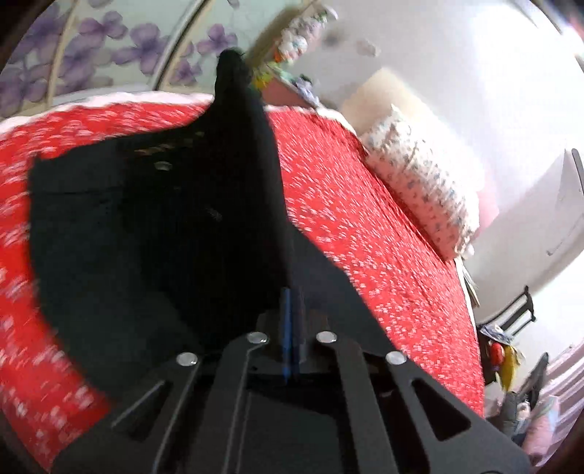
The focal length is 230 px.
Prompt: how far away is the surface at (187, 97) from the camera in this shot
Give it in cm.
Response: About 35.4 centimeters.

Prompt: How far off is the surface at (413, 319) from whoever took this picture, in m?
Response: About 0.408 meters.

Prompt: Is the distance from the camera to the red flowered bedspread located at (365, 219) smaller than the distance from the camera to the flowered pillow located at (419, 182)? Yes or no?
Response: Yes.

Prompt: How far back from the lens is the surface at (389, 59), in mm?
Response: About 1171 millimeters.

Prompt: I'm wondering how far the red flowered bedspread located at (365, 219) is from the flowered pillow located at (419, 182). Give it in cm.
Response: About 53.7 centimeters.

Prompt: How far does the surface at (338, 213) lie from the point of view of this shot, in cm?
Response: About 46.1 centimeters.

